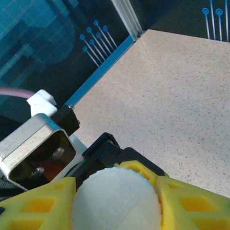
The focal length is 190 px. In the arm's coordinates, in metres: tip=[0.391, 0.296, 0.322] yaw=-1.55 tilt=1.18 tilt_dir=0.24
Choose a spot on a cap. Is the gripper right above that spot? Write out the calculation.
Cap: at (115, 201)
Where the gripper would land: (116, 186)
Error right in the picture ≈ 0.006 m
Error up in the picture ≈ -0.010 m
Picture right, in the arm's axes = (cos(yaw), sin(yaw)) = (cos(-1.55), sin(-1.55)) = (0.021, -1.000)
Picture up, in the arm's axes = (-sin(yaw), cos(yaw)) = (1.000, 0.021)
Move = error right · picture right + error up · picture up = 0.006 · (0.021, -1.000) + (-0.010) · (1.000, 0.021) = (-0.010, -0.006) m
Goal = tip + move = (0.391, 0.296) + (-0.010, -0.006) = (0.381, 0.290) m
Length of the move = √((-0.010)² + (-0.006)²) = 0.012 m
Lined up (within 0.02 m)? 0.012 < 0.02, so yes
